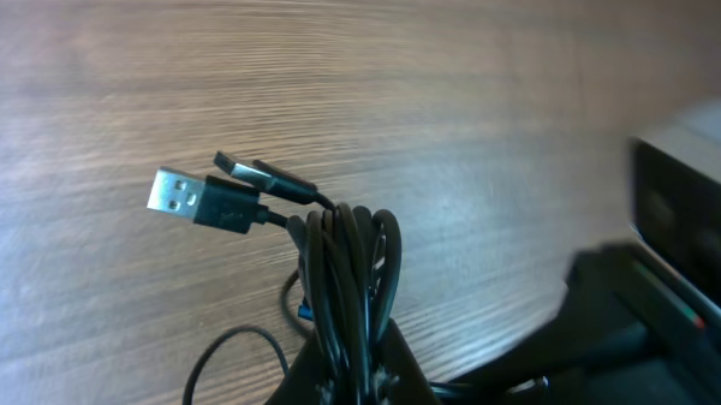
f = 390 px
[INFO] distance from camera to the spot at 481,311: 0.328 meters
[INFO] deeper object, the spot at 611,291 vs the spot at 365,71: the spot at 365,71
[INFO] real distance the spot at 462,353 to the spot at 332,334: 0.274 meters
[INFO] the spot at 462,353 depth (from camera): 0.316 meters
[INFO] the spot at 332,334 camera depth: 0.075 meters
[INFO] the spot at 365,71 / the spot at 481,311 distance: 0.217 meters
